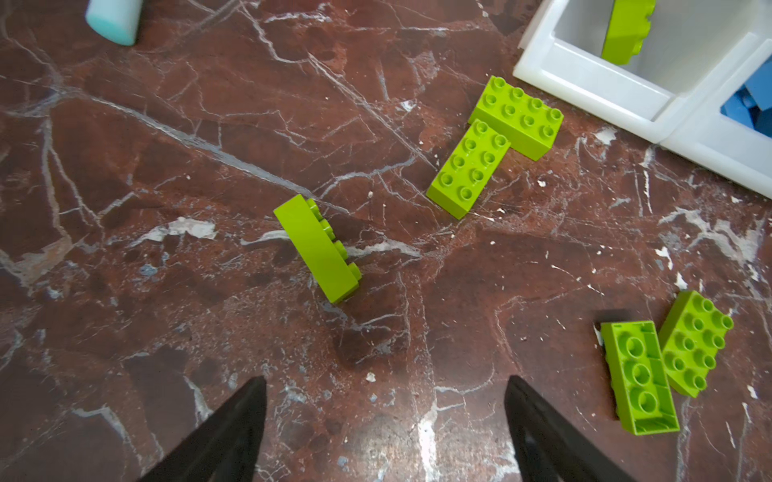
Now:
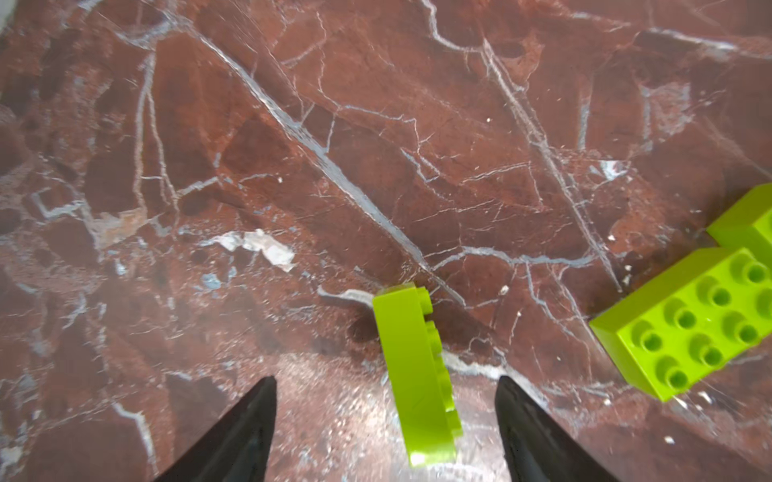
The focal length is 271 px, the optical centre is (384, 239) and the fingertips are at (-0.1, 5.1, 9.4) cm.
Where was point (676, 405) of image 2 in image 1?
[488, 221]
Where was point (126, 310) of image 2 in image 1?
[68, 325]
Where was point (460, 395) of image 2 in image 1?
[364, 270]
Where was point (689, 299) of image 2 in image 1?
[459, 152]
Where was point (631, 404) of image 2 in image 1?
[466, 231]
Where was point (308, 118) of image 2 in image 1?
[199, 130]
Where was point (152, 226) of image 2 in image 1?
[80, 247]
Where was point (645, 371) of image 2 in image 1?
[452, 199]
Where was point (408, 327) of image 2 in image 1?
[305, 223]
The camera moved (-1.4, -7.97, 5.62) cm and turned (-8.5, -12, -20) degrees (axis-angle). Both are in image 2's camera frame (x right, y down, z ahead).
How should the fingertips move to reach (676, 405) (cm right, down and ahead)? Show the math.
Match in image 1: (488, 221)
Lens distortion: small
Without the rotation = (488, 221) rotated by (8.5, 12, 20) degrees = (568, 229)
Disparity in y = 229 − 405 = -176 px
Pixels from centre = 229 − 239 = -10 px
Depth = (focal length × move down − pixels from centre × move ahead) ÷ disparity = (271 × (-7.97) − (-10) × 5.62) ÷ (-176) = (-2159.87 − (-56.2)) ÷ (-176) = -2103.67 ÷ (-176) = 12.0 cm
Right of the camera ≈ 13.0 cm
Down from the camera ≈ 6.9 cm
Offset = (right, down, depth) − fingertips = (13.0, 6.9, 12.0) − (-0.1, 5.1, 9.4) = (13.1, 1.8, 2.6) cm
If I closed now, would that point be between the fingertips? no
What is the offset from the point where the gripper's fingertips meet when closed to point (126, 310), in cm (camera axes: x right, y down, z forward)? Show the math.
Match in image 1: (68, 325)
Lens distortion: small
Without the rotation = (68, 325) rotated by (8.5, 12, 20) degrees = (176, 189)
Disparity in y = 189 − 310 = -121 px
Pixels from centre = 189 − 239 = -50 px
Depth = (focal length × move down − pixels from centre × move ahead) ÷ disparity = (271 × (-7.97) − (-50) × 5.62) ÷ (-121) = (-2159.87 − (-281)) ÷ (-121) = -1878.87 ÷ (-121) = 15.5 cm
Right of the camera ≈ -14.8 cm
Down from the camera ≈ 3.8 cm
Offset = (right, down, depth) − fingertips = (-14.8, 3.8, 15.5) − (-0.1, 5.1, 9.4) = (-14.7, -1.3, 6.1) cm
If I closed now, would that point be between the fingertips? no
